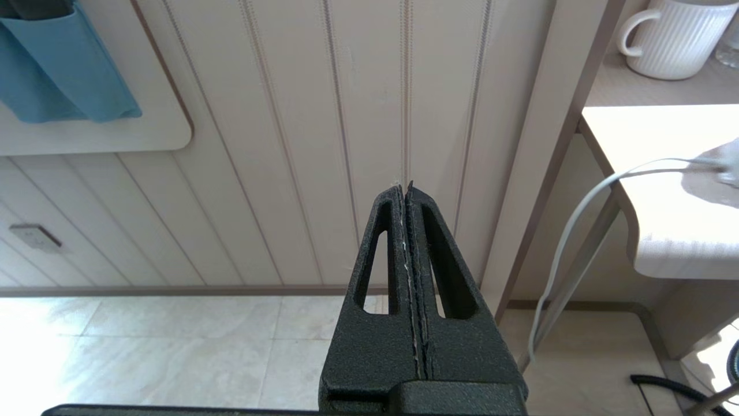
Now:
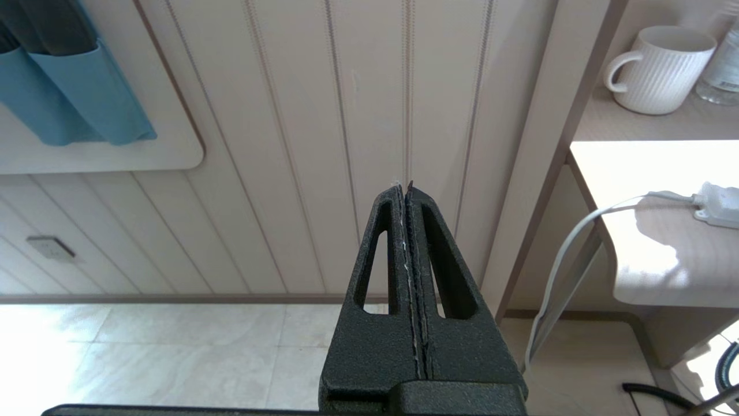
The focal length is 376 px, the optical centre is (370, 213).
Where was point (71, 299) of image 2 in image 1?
[59, 291]
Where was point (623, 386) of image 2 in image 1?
[631, 377]
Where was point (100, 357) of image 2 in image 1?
[88, 351]
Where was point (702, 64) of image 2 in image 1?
[725, 23]
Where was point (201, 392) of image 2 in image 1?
[192, 386]
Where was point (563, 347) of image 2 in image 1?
[568, 338]
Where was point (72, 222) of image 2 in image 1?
[57, 208]
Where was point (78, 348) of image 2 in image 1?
[65, 341]
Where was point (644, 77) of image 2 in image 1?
[661, 38]
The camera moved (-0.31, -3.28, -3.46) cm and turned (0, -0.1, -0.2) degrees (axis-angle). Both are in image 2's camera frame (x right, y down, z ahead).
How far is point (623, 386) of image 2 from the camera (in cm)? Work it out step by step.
Match in image 1: (631, 377)
Lens distortion: small
With the camera's turn undone = (631, 377) rotated by (0, 0.1, 0.2) degrees = (631, 378)
Parallax in x = 631 − 623 = 8 px, too small to triangulate
Depth ≈ 88.2 cm
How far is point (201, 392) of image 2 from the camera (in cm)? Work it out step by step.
Match in image 1: (192, 386)
Lens distortion: small
With the camera's turn undone = (192, 386) rotated by (0, 0.1, 0.2) degrees = (192, 385)
Parallax in x = 192 − 201 = -9 px, too small to triangulate
Depth ≈ 92.7 cm
